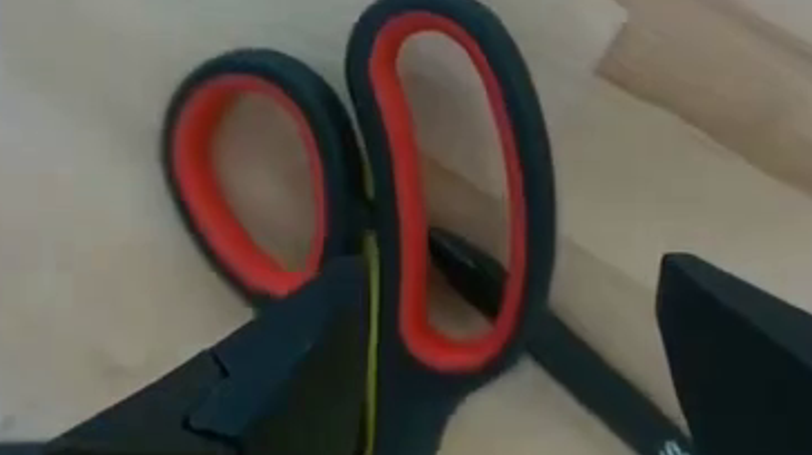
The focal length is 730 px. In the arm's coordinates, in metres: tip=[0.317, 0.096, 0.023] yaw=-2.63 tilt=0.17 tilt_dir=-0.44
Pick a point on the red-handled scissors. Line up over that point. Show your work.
Red-handled scissors: pixel (398, 197)
Spot straight below the gripper: (533, 268)
Error right in the picture ~ -0.023 m
Error up in the picture ~ 0.012 m
Picture right, in the arm's axes = (cos(yaw), sin(yaw)) = (cos(-2.63), sin(-2.63)) = (-0.872, -0.490)
Picture up, in the arm's axes = (-sin(yaw), cos(yaw)) = (0.490, -0.872)
Move = error right * picture right + error up * picture up = -0.023 * (-0.872, -0.490) + 0.012 * (0.490, -0.872) = (0.026, 0.001) m
New position = tip + move = (0.317, 0.096) + (0.026, 0.001) = (0.343, 0.097) m
Distance to move = sqrt(0.026**2 + 0.001**2) = 0.026 m
Already lined up (within 0.02 m)? 0.026 >= 0.02, so no
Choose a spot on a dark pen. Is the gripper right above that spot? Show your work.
Dark pen: pixel (601, 409)
Spot straight below the gripper: (533, 268)
Error right in the picture ~ 0.013 m
Error up in the picture ~ -0.030 m
Picture right, in the arm's axes = (cos(yaw), sin(yaw)) = (cos(-2.63), sin(-2.63)) = (-0.872, -0.490)
Picture up, in the arm's axes = (-sin(yaw), cos(yaw)) = (0.490, -0.872)
Move = error right * picture right + error up * picture up = 0.013 * (-0.872, -0.490) + (-0.030) * (0.490, -0.872) = (-0.026, 0.020) m
New position = tip + move = (0.317, 0.096) + (-0.026, 0.020) = (0.291, 0.116) m
Distance to move = sqrt((-0.026)**2 + 0.020**2) = 0.033 m
Lined up (within 0.02 m)? 0.033 >= 0.02, so no
